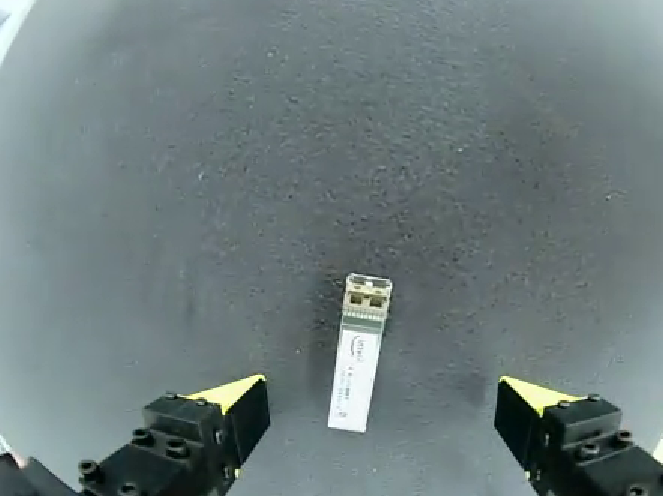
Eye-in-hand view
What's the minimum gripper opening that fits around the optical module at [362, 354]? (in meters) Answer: 0.013 meters.
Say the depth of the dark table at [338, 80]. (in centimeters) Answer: 10.0 centimeters.
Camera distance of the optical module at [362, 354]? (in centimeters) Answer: 9.9 centimeters.
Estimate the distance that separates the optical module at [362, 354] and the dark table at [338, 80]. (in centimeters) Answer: 9.6 centimeters.
